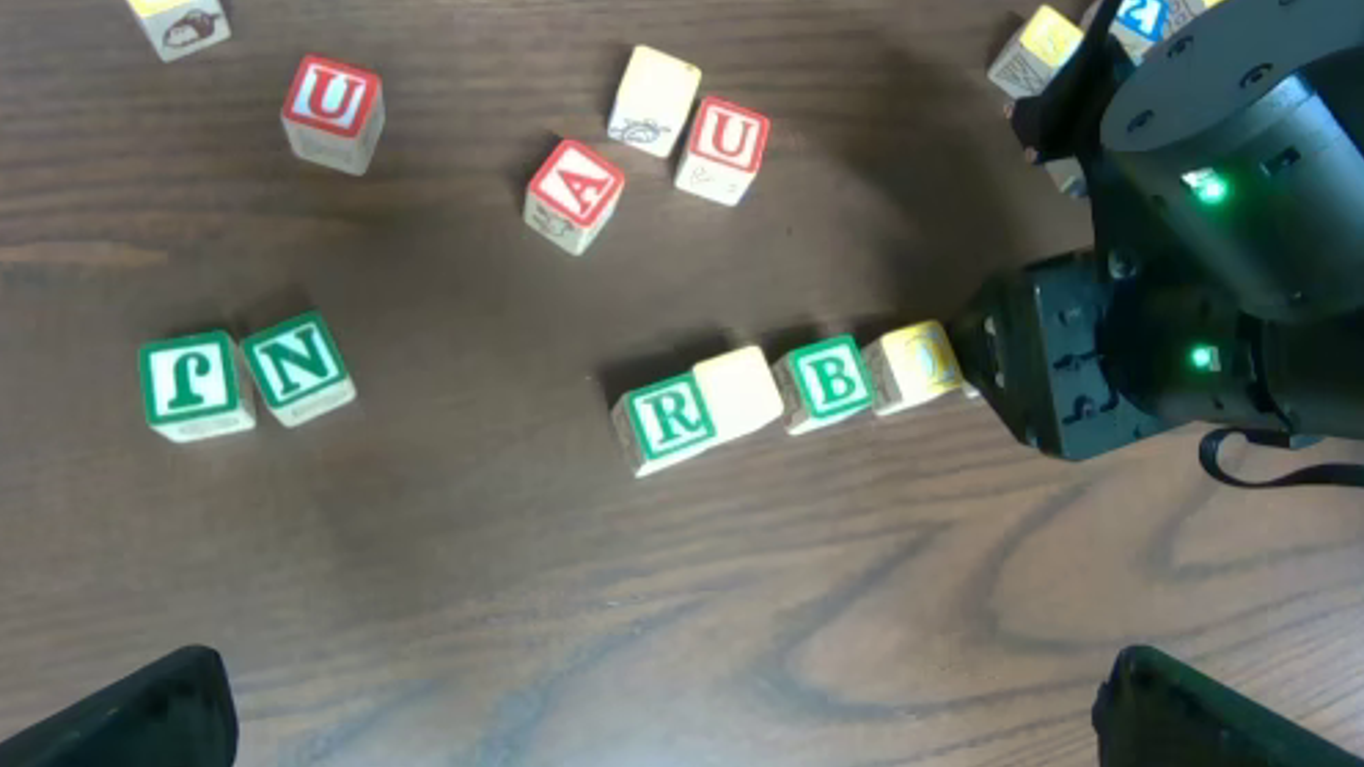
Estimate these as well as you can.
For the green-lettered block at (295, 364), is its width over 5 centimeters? no
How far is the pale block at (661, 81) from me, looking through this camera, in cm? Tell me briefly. I'd say 37.6 centimeters.
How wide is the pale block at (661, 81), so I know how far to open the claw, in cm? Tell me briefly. The pale block at (661, 81): about 3.0 centimeters.
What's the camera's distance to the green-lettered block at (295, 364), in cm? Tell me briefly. It's roughly 31.6 centimeters from the lens.
